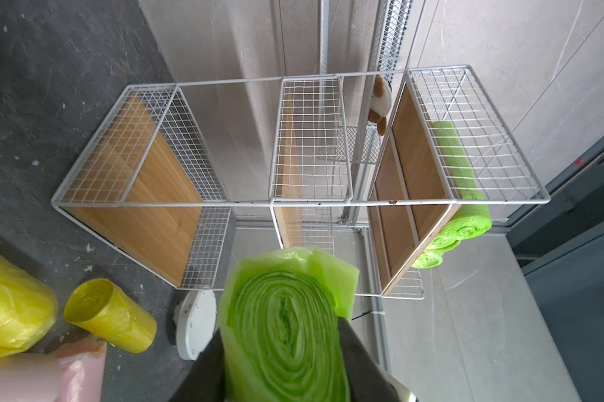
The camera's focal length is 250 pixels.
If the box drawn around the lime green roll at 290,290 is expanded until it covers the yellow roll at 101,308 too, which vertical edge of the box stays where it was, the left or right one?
right

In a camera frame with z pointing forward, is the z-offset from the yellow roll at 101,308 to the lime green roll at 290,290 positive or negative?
negative

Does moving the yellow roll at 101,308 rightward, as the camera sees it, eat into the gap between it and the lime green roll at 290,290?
yes

